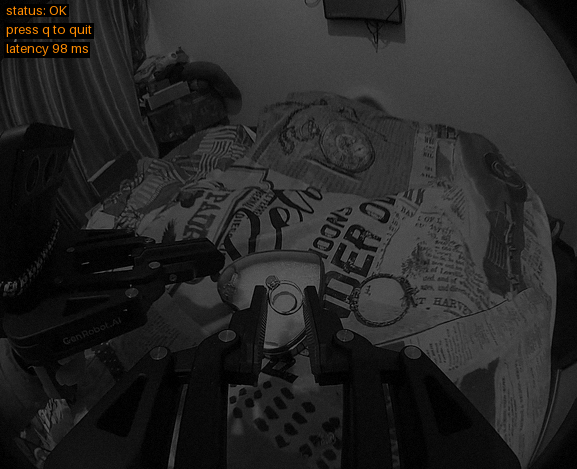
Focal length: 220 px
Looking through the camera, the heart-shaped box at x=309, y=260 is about 8 inches away.
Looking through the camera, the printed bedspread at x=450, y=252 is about 8 inches away.
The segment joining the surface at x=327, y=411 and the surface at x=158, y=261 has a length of 6 inches.
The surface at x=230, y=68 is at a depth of 48 inches.
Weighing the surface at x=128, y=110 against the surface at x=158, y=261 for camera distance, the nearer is the surface at x=158, y=261.
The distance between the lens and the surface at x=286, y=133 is 18 inches.
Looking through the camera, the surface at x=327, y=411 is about 5 inches away.
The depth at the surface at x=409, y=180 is 16 inches.
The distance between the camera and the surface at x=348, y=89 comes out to 41 inches.
